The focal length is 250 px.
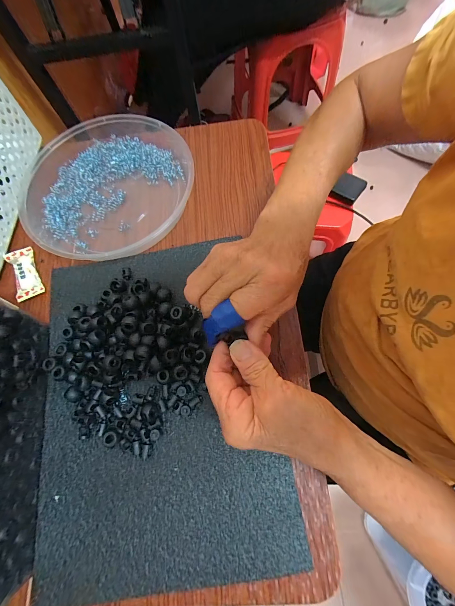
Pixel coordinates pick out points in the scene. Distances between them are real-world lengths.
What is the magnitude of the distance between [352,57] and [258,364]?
176.0 cm

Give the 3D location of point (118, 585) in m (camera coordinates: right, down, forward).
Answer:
(-0.096, 0.249, 0.221)

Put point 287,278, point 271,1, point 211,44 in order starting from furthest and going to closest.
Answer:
1. point 211,44
2. point 271,1
3. point 287,278

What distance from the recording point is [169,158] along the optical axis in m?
0.373

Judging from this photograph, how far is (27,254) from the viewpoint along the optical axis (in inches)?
13.36

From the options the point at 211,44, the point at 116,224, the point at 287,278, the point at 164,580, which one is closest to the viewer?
the point at 287,278

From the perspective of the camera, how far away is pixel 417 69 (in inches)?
7.97

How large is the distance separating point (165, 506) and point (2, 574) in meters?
0.133

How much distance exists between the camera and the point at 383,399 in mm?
279

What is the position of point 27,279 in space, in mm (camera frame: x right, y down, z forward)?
(-257, -31, 323)

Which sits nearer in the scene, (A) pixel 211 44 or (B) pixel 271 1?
(B) pixel 271 1

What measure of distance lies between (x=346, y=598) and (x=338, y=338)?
699mm

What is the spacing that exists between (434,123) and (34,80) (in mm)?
845

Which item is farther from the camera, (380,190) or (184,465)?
(380,190)

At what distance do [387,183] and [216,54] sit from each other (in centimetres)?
71.5

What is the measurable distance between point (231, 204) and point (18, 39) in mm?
654

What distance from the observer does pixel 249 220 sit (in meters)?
0.341

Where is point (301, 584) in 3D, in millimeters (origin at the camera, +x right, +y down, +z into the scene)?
(64, 244, 218)

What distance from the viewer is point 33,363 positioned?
27.7 centimetres

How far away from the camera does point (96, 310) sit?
0.293 metres

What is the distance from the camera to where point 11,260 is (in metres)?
0.334

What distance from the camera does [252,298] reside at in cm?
17.9

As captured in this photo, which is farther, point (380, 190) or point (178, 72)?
point (380, 190)
